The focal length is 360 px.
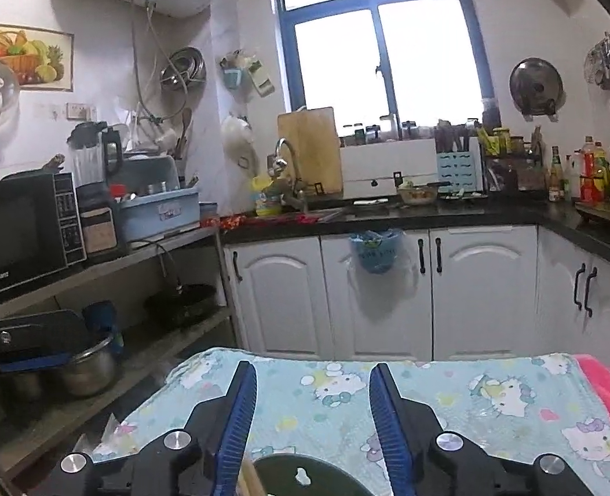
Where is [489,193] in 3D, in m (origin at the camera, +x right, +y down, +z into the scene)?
(0.852, -0.269, 1.484)

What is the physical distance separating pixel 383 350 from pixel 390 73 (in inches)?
55.49

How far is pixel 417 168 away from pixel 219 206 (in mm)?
981

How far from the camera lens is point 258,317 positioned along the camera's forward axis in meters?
1.491

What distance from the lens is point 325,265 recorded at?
52.81 inches

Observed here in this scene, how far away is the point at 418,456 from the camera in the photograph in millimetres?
69

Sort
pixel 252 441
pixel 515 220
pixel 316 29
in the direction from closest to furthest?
pixel 252 441 < pixel 515 220 < pixel 316 29

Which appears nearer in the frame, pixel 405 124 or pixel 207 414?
pixel 207 414

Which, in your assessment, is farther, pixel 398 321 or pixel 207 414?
pixel 398 321

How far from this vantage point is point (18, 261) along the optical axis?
0.639 meters

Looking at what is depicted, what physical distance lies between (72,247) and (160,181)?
24.86 inches

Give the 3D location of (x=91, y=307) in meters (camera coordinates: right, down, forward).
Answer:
(-0.721, 0.182, 1.034)

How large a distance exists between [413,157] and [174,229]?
3.790 feet

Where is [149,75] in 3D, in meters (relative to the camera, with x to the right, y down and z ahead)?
(-0.763, -0.874, 1.496)

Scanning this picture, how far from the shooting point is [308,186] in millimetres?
1811

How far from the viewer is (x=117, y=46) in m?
1.298

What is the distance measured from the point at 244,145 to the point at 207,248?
2.038 ft

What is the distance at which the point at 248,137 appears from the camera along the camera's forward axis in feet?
5.738

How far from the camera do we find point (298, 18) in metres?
1.830

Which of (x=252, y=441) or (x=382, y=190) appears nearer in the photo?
(x=252, y=441)

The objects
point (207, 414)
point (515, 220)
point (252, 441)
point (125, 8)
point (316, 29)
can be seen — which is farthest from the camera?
point (316, 29)

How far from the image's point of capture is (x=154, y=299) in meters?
1.369

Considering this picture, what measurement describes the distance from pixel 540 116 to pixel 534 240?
79.1 cm
